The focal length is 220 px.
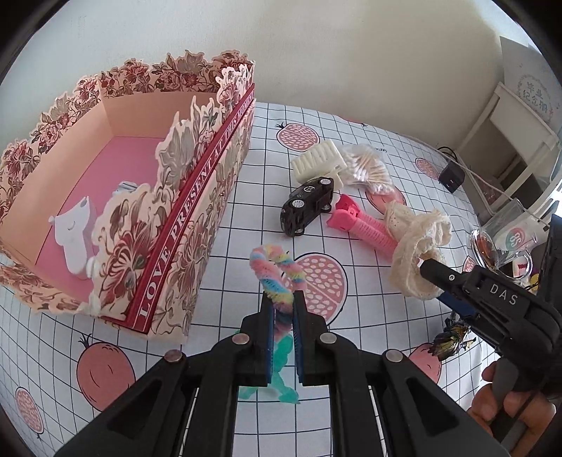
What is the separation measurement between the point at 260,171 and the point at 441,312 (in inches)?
10.09

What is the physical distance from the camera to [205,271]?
161mm

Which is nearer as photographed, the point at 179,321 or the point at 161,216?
the point at 161,216

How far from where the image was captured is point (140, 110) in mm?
186

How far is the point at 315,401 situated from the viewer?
124mm

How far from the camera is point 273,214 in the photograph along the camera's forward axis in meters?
0.200

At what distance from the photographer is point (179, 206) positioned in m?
0.090

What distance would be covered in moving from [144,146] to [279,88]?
0.849 ft

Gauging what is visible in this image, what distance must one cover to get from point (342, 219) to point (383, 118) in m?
0.338

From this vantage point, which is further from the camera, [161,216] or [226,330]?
[226,330]

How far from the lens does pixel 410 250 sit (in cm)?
14.9

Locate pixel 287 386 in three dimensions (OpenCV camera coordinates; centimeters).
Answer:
(0.5, 10.0, 12.2)

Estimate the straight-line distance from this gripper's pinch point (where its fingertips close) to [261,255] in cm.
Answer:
2.7

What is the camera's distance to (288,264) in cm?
13.0

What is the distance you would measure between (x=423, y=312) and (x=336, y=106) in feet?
1.257

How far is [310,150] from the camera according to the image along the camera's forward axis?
0.657ft

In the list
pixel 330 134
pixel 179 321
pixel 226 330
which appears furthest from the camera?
pixel 330 134

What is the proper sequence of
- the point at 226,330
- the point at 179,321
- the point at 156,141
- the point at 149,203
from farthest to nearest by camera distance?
1. the point at 156,141
2. the point at 226,330
3. the point at 179,321
4. the point at 149,203

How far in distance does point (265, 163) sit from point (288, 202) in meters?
0.086

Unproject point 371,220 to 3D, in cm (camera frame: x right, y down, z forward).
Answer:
(8.7, -1.8, 19.2)

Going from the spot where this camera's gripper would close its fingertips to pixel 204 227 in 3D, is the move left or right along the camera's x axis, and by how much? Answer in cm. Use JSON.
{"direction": "left", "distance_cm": 4.8}

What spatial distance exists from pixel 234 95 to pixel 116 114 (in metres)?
0.202

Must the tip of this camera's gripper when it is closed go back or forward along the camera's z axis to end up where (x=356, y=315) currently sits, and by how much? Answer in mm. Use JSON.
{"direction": "forward", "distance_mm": 33}

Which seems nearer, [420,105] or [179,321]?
[179,321]

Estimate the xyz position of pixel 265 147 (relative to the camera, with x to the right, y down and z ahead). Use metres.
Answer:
(-0.018, -0.113, 0.249)

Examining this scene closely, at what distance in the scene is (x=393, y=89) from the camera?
0.306 m

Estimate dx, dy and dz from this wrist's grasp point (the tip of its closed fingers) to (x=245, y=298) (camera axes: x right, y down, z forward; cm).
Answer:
(-2.6, 1.0, 2.5)
